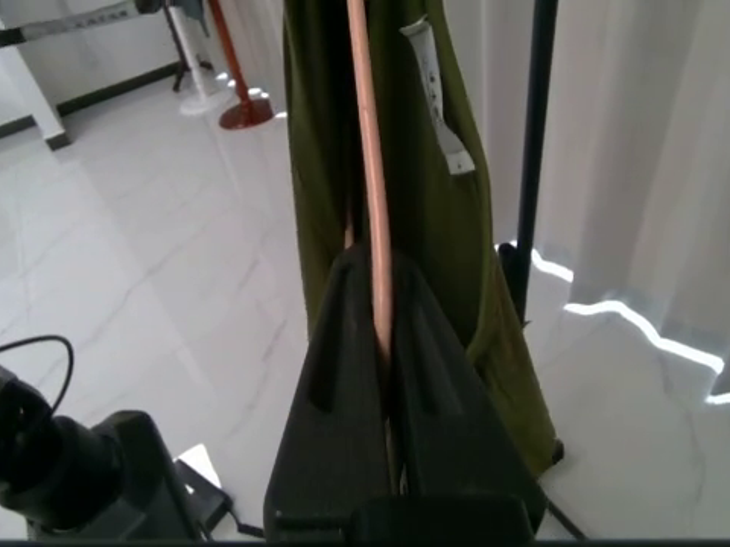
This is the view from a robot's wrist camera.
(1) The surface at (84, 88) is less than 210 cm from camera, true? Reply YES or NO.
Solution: NO
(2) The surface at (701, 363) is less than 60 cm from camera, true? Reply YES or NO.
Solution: NO
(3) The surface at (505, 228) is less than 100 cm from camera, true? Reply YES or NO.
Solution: NO
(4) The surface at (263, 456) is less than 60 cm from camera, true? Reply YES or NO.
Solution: NO
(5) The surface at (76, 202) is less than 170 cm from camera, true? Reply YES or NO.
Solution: NO
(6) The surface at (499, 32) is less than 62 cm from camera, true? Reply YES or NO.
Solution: NO
